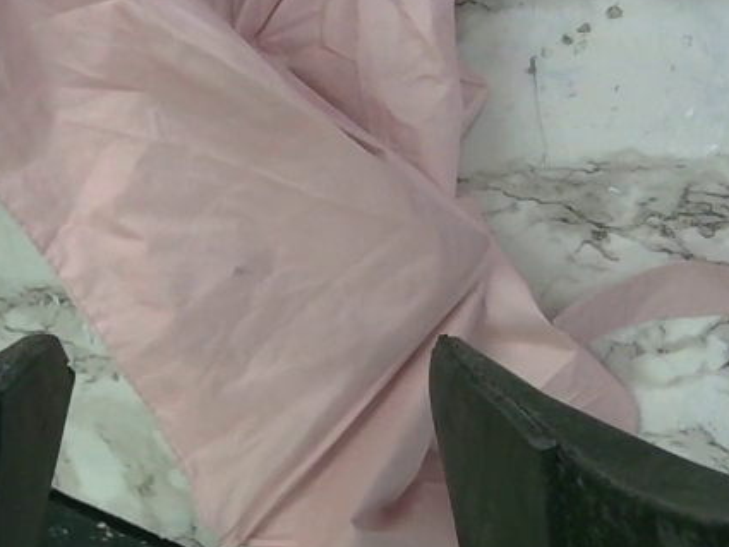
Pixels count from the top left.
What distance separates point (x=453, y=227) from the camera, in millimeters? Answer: about 241 mm
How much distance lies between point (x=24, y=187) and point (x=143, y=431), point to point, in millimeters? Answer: about 181 mm
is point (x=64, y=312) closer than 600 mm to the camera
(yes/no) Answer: yes
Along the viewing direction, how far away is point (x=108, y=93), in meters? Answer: about 0.213 m
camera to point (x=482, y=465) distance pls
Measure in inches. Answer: about 4.5 in
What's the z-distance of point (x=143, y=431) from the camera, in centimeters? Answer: about 36.5 cm
